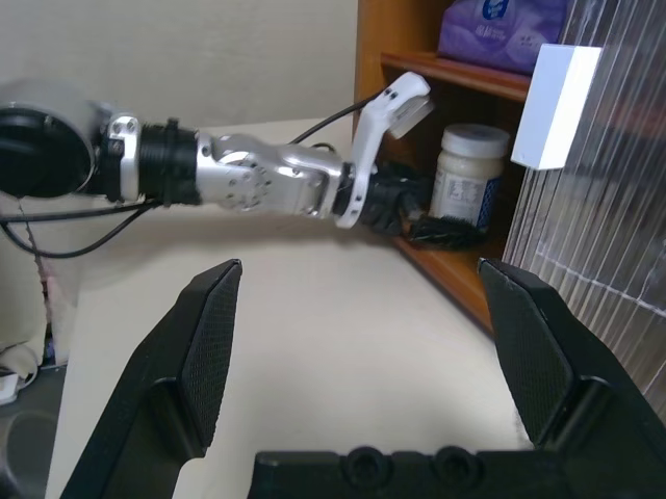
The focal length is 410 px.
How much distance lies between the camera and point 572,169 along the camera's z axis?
0.198 metres

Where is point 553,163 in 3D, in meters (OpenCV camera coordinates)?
(0.109, -0.041, 0.197)

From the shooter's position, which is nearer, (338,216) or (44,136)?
(44,136)

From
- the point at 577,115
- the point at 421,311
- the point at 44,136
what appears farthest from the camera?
the point at 421,311

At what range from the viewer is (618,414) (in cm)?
6.4

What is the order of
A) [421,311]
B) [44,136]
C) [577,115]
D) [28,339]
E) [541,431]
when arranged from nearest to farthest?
[541,431]
[577,115]
[44,136]
[421,311]
[28,339]

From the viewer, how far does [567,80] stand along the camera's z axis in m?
0.177

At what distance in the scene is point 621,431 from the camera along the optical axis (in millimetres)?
63

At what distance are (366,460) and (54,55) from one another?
1.082 m

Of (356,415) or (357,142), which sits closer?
(356,415)

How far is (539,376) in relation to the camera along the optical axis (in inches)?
3.01

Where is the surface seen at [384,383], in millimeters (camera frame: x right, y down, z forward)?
(35, 83, 252)

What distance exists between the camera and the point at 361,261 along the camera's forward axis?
36.7 cm

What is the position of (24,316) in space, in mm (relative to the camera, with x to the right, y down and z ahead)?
(-732, 166, 979)

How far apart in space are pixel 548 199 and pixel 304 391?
6.90 inches

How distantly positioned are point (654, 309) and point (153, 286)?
319mm

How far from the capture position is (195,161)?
293mm

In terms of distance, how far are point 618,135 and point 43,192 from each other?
32.7cm

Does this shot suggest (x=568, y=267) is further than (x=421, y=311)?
No

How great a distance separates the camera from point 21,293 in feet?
3.181

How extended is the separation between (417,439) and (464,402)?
0.041 m

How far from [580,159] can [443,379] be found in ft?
0.481

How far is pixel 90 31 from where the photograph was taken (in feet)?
2.806
